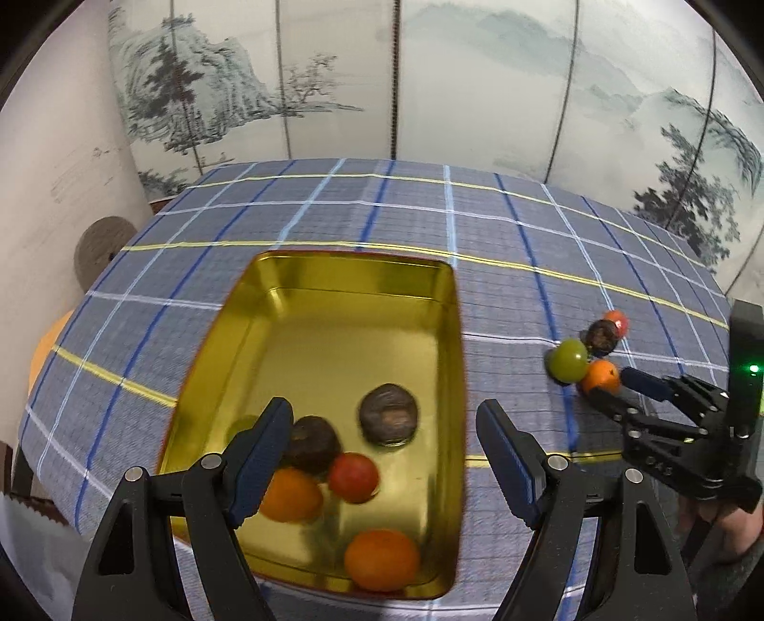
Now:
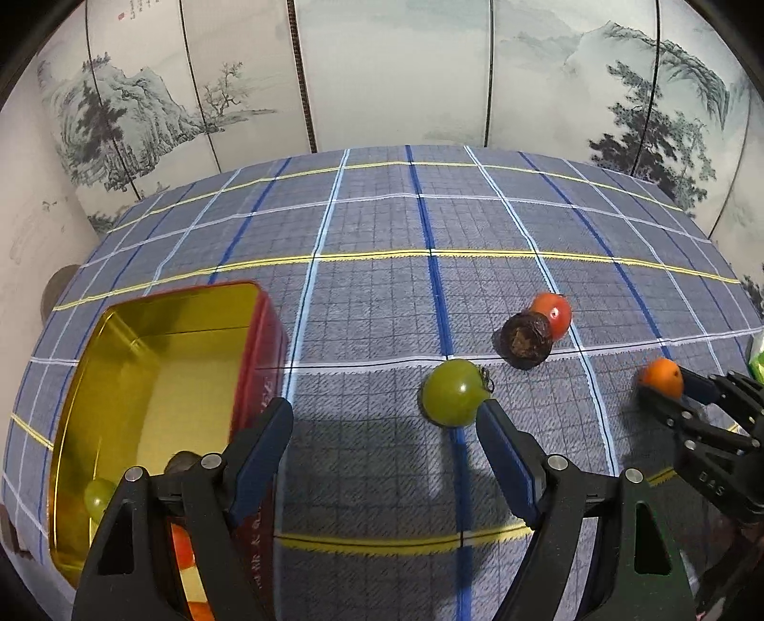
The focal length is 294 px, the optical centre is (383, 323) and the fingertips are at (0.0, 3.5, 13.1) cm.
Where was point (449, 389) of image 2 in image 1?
[571, 357]
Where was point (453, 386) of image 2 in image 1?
[573, 355]
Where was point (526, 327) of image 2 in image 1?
[605, 328]
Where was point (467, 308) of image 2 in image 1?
[563, 312]
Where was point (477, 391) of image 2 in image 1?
[585, 361]
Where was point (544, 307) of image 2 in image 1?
[613, 318]
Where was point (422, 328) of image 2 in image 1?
[538, 320]
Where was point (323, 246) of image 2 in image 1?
[456, 247]
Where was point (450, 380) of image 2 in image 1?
[570, 352]
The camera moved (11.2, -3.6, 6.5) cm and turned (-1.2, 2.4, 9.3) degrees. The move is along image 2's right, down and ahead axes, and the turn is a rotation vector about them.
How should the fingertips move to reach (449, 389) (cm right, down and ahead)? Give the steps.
Match in image 1: (571, 357)
Lens distortion: too large to triangulate
Depth ≈ 13.8 cm
Right of the camera = (x - centre x) · depth / focal length = (449 - 383) · 13.8 / 294 = 3.1 cm
Down from the camera = (y - centre y) · depth / focal length = (389 - 323) · 13.8 / 294 = 3.1 cm
Offset = (right, down, depth) - fingertips = (3.1, 3.1, 13.8) - (0.0, 3.5, 13.1) = (3.1, -0.4, 0.7) cm
Between the fingers? maybe
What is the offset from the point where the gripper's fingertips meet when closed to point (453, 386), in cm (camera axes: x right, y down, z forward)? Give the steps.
Match in image 1: (573, 355)
Lens distortion: too large to triangulate
Depth ≈ 13.8 cm
Right of the camera ≈ 3.5 cm
Down from the camera ≈ 3.1 cm
Offset = (right, down, depth) - fingertips = (3.5, 3.1, 13.8) - (0.0, 3.5, 13.1) = (3.5, -0.4, 0.7) cm
Between the fingers? maybe
